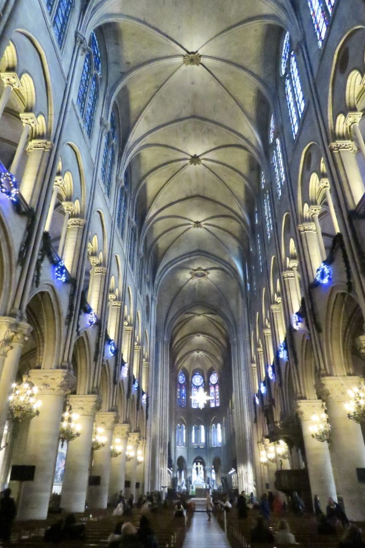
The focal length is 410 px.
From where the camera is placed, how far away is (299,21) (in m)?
15.5

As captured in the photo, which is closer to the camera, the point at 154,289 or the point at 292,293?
the point at 292,293

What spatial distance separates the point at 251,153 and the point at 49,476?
63.7ft

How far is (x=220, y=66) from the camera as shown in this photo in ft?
70.1

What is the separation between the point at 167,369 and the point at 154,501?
774 inches

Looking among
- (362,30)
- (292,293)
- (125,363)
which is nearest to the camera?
(362,30)

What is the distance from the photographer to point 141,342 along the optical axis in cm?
2916

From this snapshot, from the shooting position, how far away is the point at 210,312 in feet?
156

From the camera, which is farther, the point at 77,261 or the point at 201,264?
the point at 201,264

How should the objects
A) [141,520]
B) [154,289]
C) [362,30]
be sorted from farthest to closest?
[154,289]
[362,30]
[141,520]

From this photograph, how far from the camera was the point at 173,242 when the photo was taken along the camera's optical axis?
1407 inches

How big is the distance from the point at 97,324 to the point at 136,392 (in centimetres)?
1148

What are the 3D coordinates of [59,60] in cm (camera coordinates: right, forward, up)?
(-405, 1355, 698)

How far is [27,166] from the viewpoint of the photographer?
11949 mm

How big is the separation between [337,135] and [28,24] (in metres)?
9.19

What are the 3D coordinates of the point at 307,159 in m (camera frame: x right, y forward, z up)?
(4.73, 15.62, 4.32)

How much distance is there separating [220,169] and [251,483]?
78.3 ft

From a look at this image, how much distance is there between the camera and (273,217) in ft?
69.0

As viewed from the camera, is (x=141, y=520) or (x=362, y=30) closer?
(x=141, y=520)

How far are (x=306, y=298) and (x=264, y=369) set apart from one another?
1310 centimetres

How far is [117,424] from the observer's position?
21.5 metres

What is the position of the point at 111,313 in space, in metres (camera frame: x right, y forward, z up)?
(-3.72, 21.65, -2.06)

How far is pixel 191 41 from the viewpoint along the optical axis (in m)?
20.4
